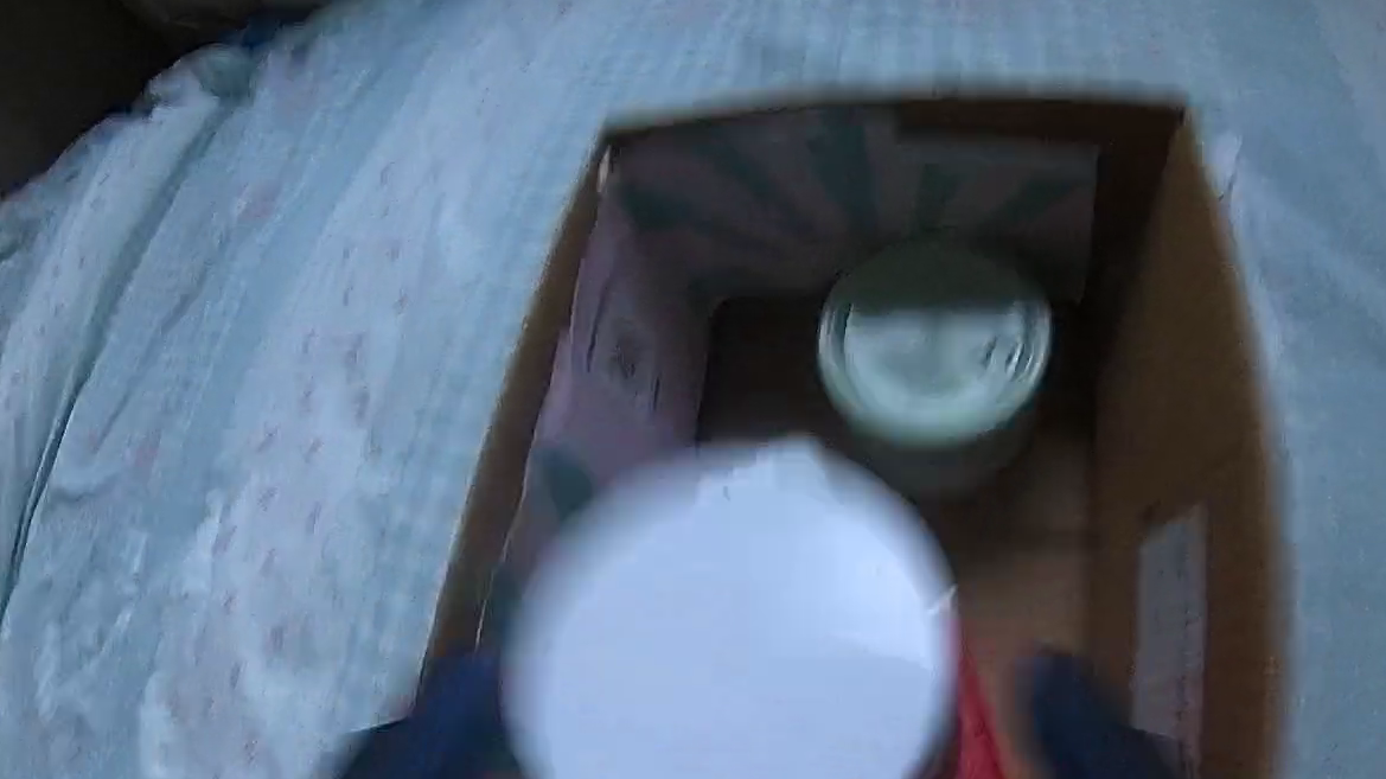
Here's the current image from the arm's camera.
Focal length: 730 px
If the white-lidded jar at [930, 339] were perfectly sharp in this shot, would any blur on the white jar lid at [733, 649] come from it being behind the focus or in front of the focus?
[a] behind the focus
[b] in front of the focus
[b] in front of the focus
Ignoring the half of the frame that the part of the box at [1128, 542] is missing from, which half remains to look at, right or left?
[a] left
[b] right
[b] right
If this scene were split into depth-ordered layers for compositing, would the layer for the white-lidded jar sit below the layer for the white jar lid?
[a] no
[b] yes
[b] yes
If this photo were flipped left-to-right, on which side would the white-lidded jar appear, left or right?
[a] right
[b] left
[b] left
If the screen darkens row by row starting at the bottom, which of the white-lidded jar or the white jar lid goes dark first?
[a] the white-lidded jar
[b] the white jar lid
[b] the white jar lid
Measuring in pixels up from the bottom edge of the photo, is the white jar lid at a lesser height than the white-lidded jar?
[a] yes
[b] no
[a] yes
